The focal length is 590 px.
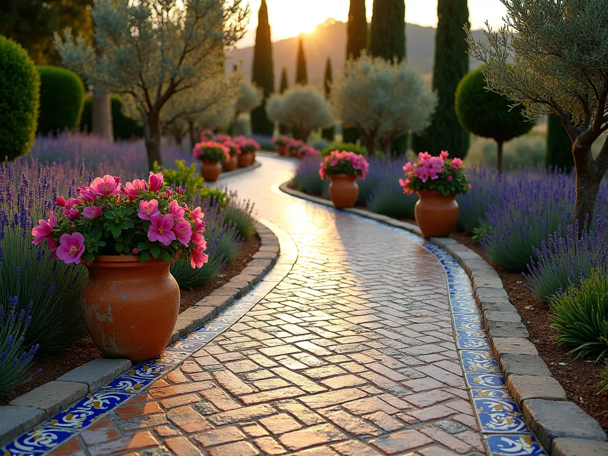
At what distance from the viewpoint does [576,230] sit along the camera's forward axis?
17.6 ft

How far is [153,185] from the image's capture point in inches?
164

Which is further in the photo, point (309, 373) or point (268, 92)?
point (268, 92)

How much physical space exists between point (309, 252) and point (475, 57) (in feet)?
11.8

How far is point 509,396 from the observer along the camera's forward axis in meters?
3.64

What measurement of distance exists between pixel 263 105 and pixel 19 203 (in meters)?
36.8

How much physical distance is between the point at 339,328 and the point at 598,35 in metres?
3.36

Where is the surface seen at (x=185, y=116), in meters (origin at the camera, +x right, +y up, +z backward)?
(-4.08, 3.84, -20.22)

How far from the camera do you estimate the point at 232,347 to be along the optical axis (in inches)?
178

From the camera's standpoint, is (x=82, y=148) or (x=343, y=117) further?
(x=343, y=117)

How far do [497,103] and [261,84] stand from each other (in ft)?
96.1

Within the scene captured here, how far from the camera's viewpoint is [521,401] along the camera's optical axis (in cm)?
342

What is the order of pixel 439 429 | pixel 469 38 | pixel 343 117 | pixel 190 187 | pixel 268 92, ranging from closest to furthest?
pixel 439 429 → pixel 469 38 → pixel 190 187 → pixel 343 117 → pixel 268 92

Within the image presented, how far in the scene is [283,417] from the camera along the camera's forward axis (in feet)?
10.9

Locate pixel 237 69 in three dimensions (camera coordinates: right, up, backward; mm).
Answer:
(-1509, 3575, -13250)

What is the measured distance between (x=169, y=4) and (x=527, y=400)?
1021 cm

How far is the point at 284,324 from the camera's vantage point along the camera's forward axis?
16.7 ft

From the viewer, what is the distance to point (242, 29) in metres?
11.6

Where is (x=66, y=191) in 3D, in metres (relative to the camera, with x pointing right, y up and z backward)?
(-2.53, 0.39, -6.25)

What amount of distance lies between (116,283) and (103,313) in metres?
0.22

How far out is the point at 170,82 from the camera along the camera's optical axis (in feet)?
38.9

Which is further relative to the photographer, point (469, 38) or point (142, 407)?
point (469, 38)

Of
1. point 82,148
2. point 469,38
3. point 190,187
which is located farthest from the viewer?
point 82,148
